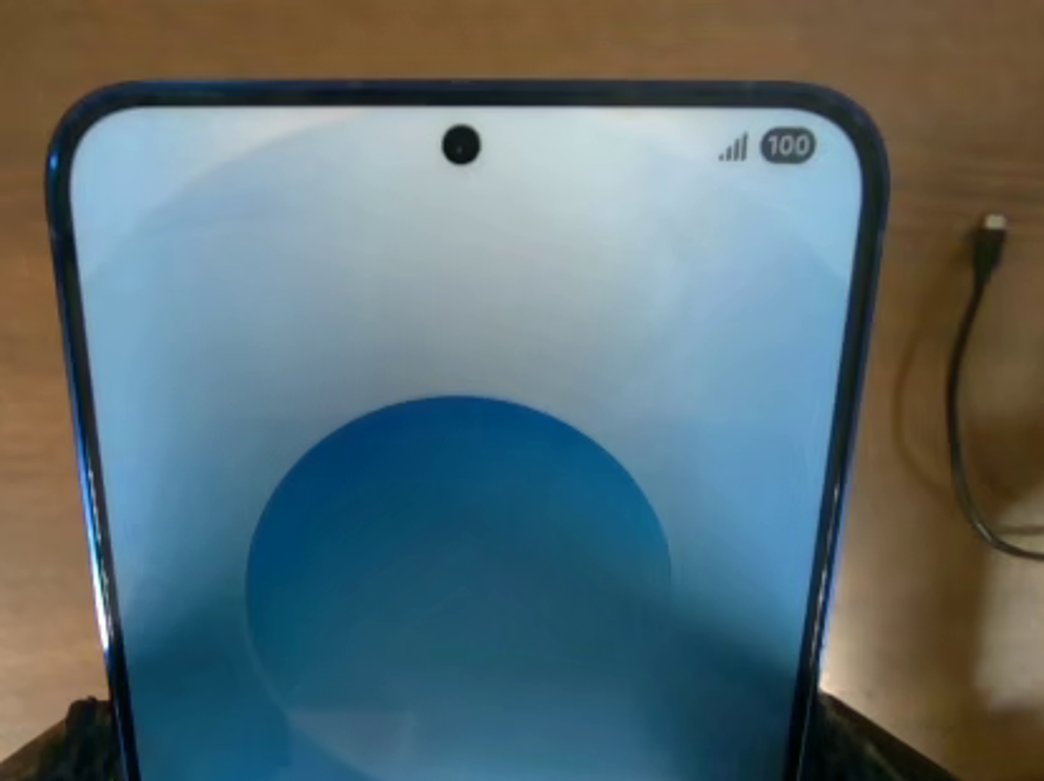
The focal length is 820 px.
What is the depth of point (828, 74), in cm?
35.5
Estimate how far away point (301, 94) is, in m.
0.073
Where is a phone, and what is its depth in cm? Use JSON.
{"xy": [470, 306], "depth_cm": 7.7}
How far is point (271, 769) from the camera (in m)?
0.090
